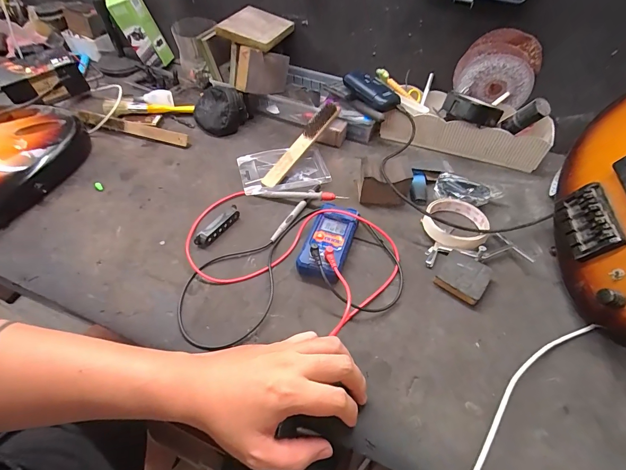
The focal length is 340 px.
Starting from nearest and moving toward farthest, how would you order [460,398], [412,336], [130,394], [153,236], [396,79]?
[130,394]
[460,398]
[412,336]
[153,236]
[396,79]

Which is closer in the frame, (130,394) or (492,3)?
(130,394)

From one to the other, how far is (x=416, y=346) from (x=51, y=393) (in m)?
0.351

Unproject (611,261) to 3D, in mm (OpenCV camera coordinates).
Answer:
(326, 29, 367)

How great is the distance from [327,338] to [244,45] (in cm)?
50.8

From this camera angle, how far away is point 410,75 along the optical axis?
62.2 cm

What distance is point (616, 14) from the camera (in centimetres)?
46.2

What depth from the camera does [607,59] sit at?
1.636 ft

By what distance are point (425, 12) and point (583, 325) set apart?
50.7 cm

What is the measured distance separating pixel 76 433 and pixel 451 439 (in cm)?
49.7

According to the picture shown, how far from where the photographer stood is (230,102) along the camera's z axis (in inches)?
24.08

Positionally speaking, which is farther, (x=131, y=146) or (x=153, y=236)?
(x=131, y=146)

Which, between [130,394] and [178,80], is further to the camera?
[178,80]

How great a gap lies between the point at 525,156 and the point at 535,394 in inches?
15.28

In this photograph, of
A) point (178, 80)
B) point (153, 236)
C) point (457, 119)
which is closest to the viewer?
point (153, 236)

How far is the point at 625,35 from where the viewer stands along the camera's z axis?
473mm

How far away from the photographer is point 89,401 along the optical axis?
0.294m

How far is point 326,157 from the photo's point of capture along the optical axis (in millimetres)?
585

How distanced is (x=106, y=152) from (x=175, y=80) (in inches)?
9.11

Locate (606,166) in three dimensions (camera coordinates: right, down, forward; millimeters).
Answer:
(352, -82, 403)

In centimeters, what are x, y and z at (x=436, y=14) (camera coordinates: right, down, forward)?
(19.5, -34.8, 53.1)

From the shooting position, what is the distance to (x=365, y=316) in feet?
1.297

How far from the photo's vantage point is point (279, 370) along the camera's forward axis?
11.72 inches
